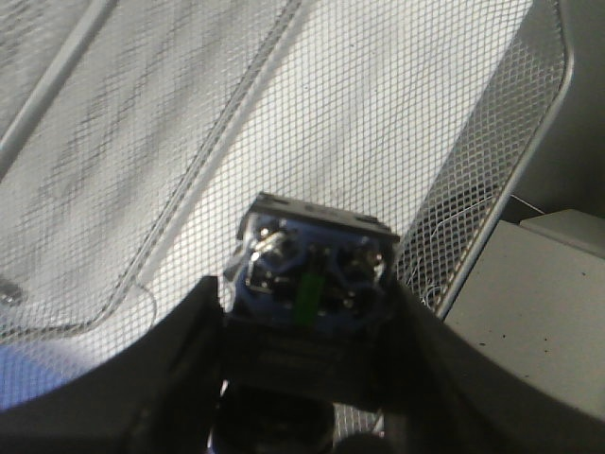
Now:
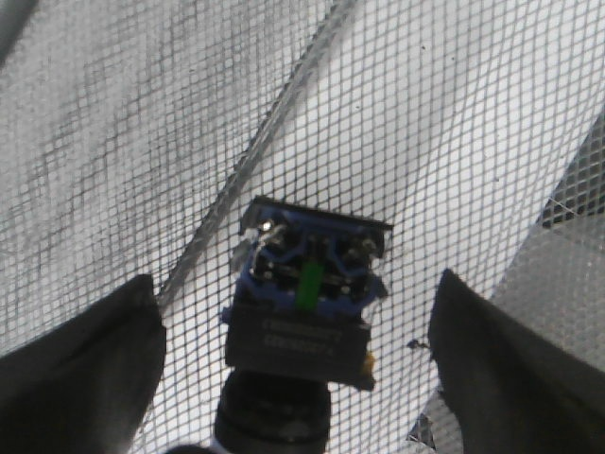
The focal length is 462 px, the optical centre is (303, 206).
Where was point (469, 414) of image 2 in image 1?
on the gripper
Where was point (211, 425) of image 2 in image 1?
hidden
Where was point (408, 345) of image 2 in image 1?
hidden
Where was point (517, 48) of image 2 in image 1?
[421, 49]
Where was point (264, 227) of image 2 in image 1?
moved
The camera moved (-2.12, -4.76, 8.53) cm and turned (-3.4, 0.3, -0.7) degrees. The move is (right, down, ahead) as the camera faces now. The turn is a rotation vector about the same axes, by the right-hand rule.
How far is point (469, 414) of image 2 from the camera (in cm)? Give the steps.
Match in image 1: it moves with the camera, so can't triangulate
Estimated depth: about 9.4 cm
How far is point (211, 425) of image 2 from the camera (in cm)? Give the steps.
Match in image 1: hidden, so can't triangulate
Estimated depth: about 22.1 cm
